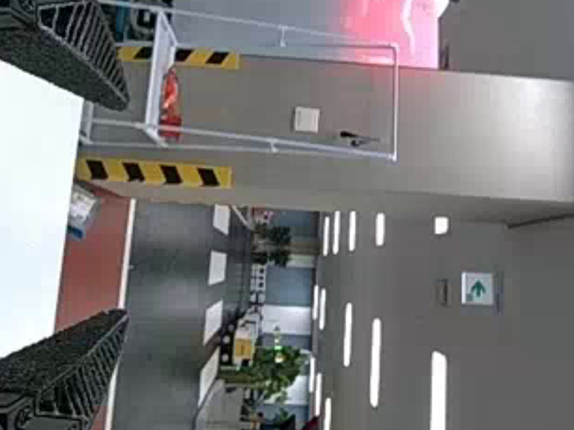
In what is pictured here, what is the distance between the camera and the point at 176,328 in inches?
180.95

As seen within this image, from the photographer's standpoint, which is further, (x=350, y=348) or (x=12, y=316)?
(x=350, y=348)

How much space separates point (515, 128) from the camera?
6.833 feet

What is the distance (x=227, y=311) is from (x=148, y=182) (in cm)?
765.1

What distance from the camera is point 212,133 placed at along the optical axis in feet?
5.629

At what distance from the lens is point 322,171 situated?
2.039 metres

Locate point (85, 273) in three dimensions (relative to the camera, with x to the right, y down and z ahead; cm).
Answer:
(-112.6, 32.9, 225.6)

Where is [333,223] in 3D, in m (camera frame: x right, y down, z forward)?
(1.352, 0.242, 11.736)

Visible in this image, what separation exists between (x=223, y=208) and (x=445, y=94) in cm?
593.9

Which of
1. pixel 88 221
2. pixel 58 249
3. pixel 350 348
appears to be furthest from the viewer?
pixel 350 348

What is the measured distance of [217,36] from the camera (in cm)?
209.0

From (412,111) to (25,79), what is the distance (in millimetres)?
1958

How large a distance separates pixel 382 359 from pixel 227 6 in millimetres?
5177

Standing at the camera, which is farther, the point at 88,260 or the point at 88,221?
the point at 88,260

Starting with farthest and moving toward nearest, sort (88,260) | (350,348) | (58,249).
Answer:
1. (350,348)
2. (88,260)
3. (58,249)

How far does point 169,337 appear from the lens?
4.304 meters

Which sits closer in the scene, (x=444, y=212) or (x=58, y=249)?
(x=58, y=249)

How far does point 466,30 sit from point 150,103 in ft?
10.950

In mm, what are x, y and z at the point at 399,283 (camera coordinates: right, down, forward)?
(1489, 906, 5380)

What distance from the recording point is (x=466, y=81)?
2.114 metres

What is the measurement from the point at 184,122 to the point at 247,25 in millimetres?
604

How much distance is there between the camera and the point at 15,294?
0.408m

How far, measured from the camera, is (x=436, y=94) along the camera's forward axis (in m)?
2.101
